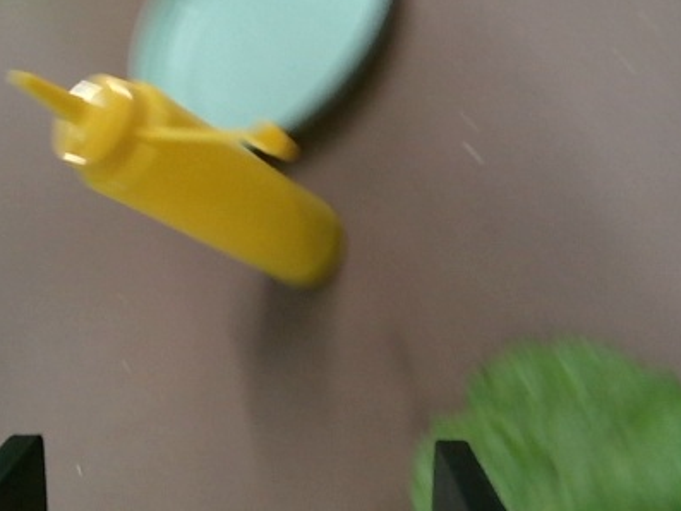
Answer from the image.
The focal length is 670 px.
* **range the spot at pixel column 349, row 90 to the spot at pixel column 496, row 316 (centimeters):** 16
* **range the spot at pixel column 573, row 6 to the spot at pixel column 215, row 348 (centimeters):** 26
* **range the spot at pixel column 40, row 127 to the spot at pixel column 59, row 179 (centimeters):** 7
* **distance from camera to the spot at pixel column 349, row 90 (centimeters):** 38
* **range to the spot at pixel column 573, row 6 (centimeters):** 32
* **depth order the spot at pixel column 496, row 316 vs the spot at pixel column 215, row 348 - farther:** spot at pixel column 215, row 348
* **farther object (the spot at pixel column 40, row 127 | the spot at pixel column 390, row 439):** spot at pixel column 40, row 127
* **the spot at pixel column 59, row 179 distance from lens (centimeters):** 50
